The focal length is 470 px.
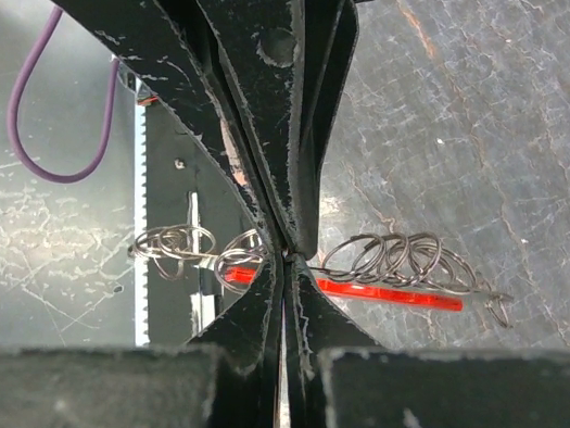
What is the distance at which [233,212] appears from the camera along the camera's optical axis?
1.425ft

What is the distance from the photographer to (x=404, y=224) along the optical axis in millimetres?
395

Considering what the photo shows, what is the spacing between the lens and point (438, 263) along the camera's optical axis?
1.248ft

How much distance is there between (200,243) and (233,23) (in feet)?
1.182

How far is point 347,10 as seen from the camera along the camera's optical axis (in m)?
0.138

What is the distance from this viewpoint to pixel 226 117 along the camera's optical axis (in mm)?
111

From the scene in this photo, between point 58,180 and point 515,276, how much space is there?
1.420 feet

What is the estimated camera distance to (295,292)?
10.9 cm

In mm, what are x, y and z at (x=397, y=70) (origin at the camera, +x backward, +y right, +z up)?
(-421, 102, 130)

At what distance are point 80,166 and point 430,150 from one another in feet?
1.140

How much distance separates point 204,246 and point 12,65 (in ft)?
1.081

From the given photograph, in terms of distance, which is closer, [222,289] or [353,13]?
[353,13]

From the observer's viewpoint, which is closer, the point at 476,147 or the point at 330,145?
the point at 476,147

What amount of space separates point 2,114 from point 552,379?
24.09 inches

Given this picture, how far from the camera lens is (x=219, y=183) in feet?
1.451

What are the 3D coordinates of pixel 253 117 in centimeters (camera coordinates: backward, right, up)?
(-10.9, -0.7, 2.2)

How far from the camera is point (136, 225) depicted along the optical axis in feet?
1.498

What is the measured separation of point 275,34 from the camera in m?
0.091

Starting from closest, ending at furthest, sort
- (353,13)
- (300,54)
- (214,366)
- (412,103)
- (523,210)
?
(214,366) < (300,54) < (353,13) < (523,210) < (412,103)

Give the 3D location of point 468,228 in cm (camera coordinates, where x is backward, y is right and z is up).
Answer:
(-38.1, 15.0, -1.2)

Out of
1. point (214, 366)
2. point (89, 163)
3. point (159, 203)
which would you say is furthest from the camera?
point (89, 163)

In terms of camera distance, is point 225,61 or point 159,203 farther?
point 159,203

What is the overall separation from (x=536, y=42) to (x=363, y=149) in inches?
6.76
